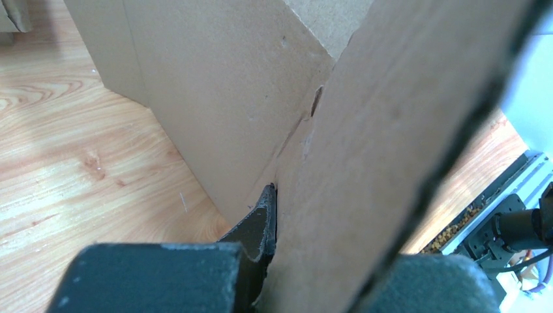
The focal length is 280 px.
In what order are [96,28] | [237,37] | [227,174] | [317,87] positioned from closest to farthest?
1. [317,87]
2. [237,37]
3. [227,174]
4. [96,28]

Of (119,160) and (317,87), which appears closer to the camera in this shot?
(317,87)

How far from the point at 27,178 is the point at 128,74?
0.136m

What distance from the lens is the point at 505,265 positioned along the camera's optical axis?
45.7 cm

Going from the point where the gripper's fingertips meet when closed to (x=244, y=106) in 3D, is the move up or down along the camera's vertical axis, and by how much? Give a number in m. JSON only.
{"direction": "up", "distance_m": 0.048}

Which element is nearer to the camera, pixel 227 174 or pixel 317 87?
pixel 317 87

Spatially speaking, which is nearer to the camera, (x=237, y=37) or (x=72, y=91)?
(x=237, y=37)

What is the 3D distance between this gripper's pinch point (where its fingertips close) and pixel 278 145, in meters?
0.027

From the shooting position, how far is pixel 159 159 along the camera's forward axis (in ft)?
1.036

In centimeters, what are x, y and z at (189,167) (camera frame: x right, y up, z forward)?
(-10.5, -1.0, 32.2)

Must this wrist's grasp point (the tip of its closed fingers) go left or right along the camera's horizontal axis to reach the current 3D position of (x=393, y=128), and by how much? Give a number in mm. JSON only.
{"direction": "right", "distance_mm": 21}

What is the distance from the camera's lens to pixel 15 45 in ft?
0.982

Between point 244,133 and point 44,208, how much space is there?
0.222m

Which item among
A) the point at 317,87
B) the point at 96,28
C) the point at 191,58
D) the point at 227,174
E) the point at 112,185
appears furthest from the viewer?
the point at 112,185

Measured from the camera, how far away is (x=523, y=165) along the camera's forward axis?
2.001ft

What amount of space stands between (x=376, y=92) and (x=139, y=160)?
0.303 m

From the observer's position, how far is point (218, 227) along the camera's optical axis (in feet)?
1.032

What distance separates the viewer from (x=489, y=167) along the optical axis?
1.806 feet

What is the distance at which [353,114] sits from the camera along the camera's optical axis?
6.9cm

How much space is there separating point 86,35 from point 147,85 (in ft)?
0.248

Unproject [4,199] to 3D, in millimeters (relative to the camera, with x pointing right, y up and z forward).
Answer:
(-250, -37, 252)

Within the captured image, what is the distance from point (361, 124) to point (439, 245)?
0.466 meters

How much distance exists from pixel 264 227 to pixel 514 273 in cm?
57.6

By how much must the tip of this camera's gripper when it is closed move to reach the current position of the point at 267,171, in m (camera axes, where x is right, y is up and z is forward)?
(-0.007, 0.010, 0.029)

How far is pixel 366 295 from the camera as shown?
0.031m

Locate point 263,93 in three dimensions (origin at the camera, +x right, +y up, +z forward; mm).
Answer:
(-10, 34, 148)

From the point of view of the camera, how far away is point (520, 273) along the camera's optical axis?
47.6cm
